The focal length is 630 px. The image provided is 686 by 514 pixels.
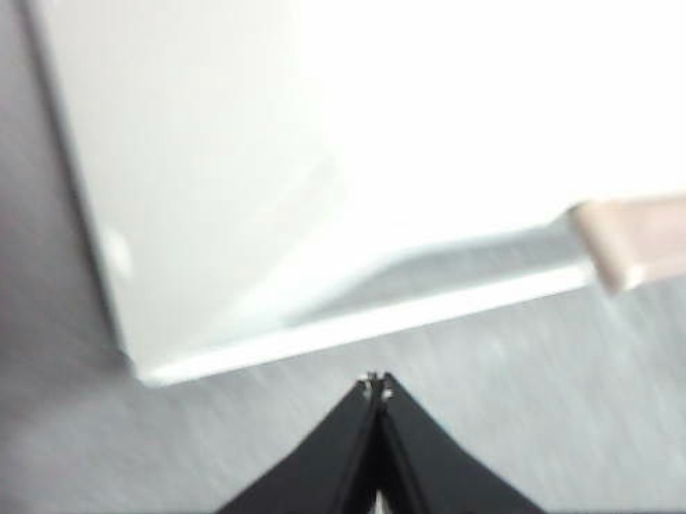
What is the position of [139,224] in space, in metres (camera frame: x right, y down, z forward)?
(-0.065, -0.010, 0.207)

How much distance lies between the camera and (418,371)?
359 mm

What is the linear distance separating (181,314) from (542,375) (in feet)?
0.930

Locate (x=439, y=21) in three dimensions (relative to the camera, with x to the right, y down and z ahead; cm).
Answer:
(2.2, -5.3, 14.2)

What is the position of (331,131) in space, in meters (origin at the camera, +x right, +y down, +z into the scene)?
(-0.002, -0.024, 0.119)

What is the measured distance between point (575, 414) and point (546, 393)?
0.091ft

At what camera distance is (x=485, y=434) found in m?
0.365

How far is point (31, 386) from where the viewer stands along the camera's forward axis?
259 millimetres

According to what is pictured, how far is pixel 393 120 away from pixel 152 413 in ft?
0.662

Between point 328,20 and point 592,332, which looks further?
point 592,332

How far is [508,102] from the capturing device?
0.504 ft

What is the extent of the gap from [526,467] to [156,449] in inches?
8.60

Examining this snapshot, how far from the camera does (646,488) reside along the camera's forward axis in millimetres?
419

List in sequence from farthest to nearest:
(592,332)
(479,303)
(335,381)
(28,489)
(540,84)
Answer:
(592,332), (479,303), (335,381), (28,489), (540,84)

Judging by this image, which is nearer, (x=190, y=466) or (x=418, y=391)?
(x=190, y=466)

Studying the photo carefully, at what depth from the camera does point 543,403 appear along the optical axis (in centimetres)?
39.9

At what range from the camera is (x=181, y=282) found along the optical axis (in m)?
0.190

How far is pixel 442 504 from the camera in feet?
0.260

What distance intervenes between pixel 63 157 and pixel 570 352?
33.3 cm

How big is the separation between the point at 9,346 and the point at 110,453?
0.059 m

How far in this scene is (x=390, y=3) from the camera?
133 mm

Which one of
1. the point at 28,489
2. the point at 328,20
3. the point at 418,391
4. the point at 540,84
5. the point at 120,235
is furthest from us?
the point at 418,391
